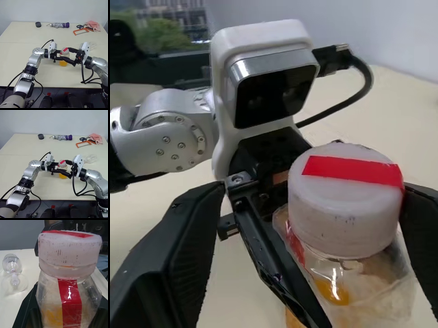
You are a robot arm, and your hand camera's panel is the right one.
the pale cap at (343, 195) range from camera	8 cm
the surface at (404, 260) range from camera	9 cm
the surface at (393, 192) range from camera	9 cm
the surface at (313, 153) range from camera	11 cm
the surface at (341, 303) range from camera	10 cm
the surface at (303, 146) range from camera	16 cm
